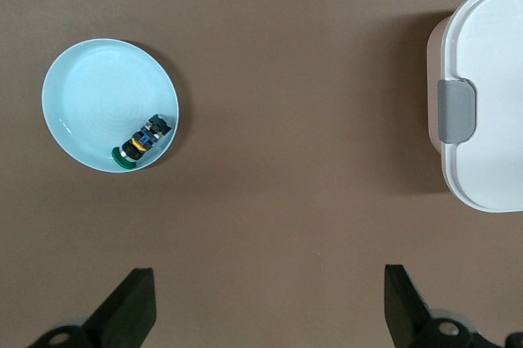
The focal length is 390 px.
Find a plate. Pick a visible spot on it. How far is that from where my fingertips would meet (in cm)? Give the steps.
Where the fingertips would meet: at (272, 272), depth ~ 16.4 cm
Plate: at (105, 86), depth ~ 53.6 cm
Ahead = object depth - fingertip depth = 53.6 - 16.4 = 37.2 cm
Right of the fingertips ~ -25.4 cm
Down from the fingertips ~ -11.8 cm
Straight-line distance = sqrt(ahead**2 + right**2 + down**2) = sqrt(37.2**2 + (-25.4)**2 + (-11.8)**2) = 46.6 cm
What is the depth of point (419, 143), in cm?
55.4
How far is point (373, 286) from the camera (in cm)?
60.7
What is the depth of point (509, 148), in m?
0.398
